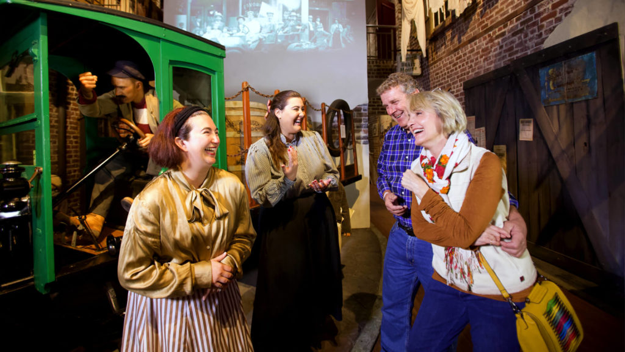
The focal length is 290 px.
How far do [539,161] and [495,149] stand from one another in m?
0.91

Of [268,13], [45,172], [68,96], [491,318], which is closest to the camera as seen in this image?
[491,318]

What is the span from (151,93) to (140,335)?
7.88ft

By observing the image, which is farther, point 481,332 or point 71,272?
point 71,272

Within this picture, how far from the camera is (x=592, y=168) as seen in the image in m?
3.50

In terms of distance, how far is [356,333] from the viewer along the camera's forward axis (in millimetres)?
2625

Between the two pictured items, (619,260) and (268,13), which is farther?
(268,13)

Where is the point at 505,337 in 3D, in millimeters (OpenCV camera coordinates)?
(790, 660, 1209)

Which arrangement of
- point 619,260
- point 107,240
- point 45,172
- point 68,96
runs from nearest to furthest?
point 45,172 → point 107,240 → point 619,260 → point 68,96

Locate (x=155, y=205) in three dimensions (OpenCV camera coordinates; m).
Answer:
(-0.65, 0.12, 1.22)

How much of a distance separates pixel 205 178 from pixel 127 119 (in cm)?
200

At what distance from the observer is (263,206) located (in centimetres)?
208

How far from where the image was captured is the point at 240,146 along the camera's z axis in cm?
416

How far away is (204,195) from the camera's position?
1.32 m

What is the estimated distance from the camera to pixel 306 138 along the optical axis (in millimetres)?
2299

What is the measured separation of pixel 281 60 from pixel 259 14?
3.26 feet

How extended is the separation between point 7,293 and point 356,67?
19.0 feet

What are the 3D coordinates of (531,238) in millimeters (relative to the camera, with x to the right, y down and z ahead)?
(3315, 945, 4453)

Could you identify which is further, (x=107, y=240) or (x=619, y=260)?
(x=619, y=260)

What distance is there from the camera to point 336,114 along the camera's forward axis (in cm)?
623

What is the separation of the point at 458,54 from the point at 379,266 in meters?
5.03

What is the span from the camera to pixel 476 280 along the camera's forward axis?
1.23 meters

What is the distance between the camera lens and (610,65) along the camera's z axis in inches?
127
